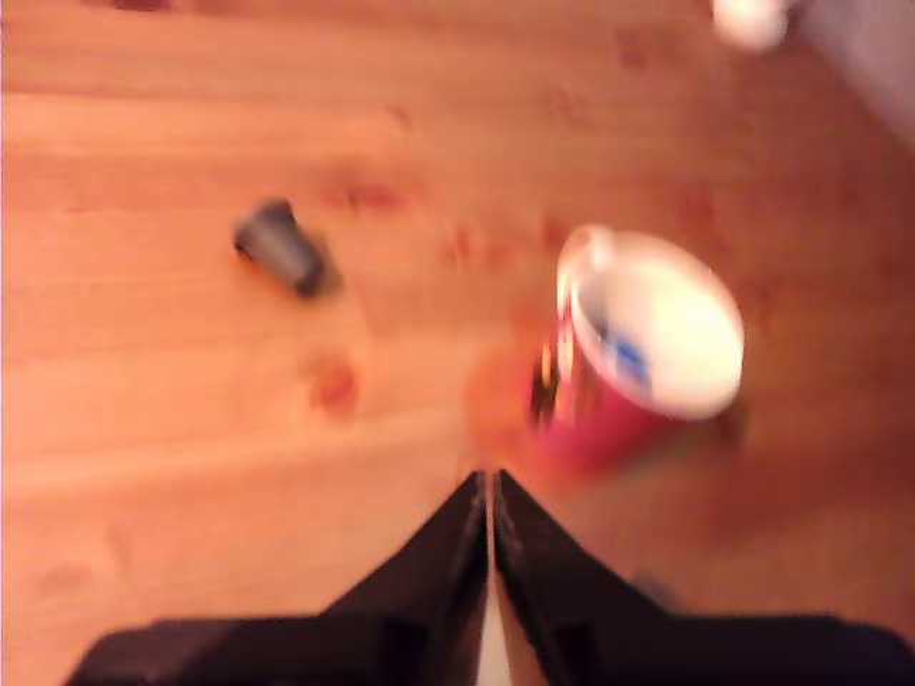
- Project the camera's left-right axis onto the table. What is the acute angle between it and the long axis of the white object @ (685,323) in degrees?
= 72
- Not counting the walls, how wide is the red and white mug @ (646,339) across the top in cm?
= 7.6
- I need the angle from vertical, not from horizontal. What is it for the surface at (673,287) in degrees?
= 12
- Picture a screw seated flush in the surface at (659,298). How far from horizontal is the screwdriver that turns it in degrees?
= 10
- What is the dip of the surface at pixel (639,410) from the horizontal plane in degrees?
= 87
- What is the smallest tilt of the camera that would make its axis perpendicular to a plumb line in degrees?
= 52
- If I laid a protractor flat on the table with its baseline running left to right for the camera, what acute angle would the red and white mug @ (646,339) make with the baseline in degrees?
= 69
